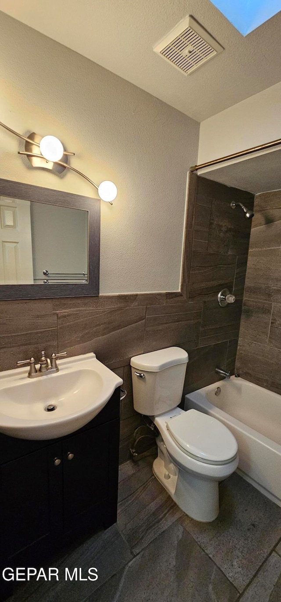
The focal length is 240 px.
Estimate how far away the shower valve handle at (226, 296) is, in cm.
209.2
